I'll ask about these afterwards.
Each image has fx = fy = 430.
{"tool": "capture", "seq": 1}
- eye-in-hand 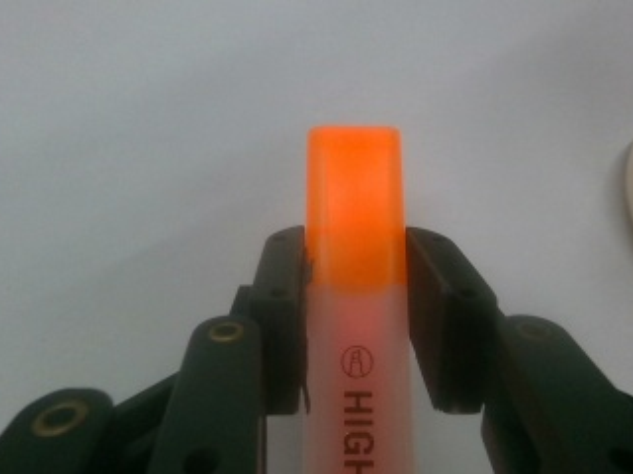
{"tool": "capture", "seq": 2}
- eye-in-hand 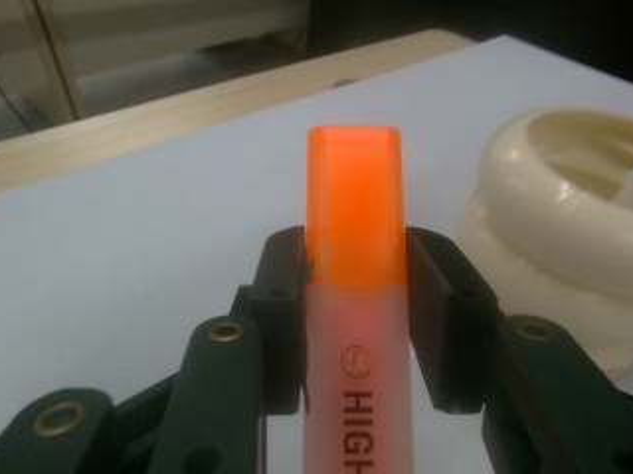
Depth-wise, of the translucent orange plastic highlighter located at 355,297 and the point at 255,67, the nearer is the translucent orange plastic highlighter located at 355,297.
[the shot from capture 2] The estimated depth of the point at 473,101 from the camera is 0.413 meters.
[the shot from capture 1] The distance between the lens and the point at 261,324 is 0.074 meters.
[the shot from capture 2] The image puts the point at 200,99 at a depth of 0.419 meters.
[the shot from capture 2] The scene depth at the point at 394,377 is 0.086 meters.
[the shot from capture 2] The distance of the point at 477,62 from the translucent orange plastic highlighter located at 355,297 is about 0.481 meters.
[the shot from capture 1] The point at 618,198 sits 0.171 meters from the camera.
